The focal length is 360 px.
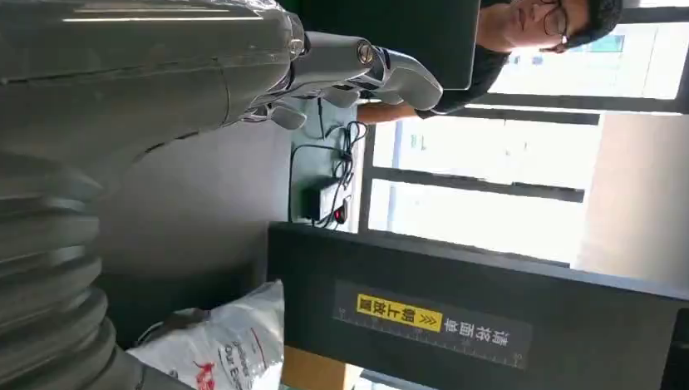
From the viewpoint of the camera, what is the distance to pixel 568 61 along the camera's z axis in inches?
66.87

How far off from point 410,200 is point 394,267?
184.5 centimetres

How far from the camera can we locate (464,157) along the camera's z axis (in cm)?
200.5

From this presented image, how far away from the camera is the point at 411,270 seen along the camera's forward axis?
34.4cm

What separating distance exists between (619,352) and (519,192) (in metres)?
1.775

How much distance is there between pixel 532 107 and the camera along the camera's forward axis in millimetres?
1783

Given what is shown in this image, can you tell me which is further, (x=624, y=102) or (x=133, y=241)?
(x=624, y=102)

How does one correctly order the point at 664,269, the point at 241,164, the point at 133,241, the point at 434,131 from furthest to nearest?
1. the point at 434,131
2. the point at 664,269
3. the point at 241,164
4. the point at 133,241

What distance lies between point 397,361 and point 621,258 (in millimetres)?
1629

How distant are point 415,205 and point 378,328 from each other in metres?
1.830

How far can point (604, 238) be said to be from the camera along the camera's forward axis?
1.531m

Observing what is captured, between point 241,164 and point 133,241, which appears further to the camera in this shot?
point 241,164

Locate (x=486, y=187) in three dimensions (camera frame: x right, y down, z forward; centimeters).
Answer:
(79.0, -4.1, 196.2)

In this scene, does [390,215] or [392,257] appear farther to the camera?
[390,215]

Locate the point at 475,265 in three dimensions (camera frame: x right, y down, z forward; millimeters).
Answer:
(119, 64, 319)

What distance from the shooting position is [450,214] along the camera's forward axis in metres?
2.063

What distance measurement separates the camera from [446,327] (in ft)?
1.096

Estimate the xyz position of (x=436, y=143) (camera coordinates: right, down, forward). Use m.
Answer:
(0.538, -0.300, 2.070)

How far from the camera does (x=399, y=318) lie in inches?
13.89

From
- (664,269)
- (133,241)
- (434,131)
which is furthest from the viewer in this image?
(434,131)

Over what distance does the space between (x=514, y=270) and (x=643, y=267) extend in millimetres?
1645

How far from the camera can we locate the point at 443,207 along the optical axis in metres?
2.079

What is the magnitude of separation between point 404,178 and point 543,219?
0.790 meters
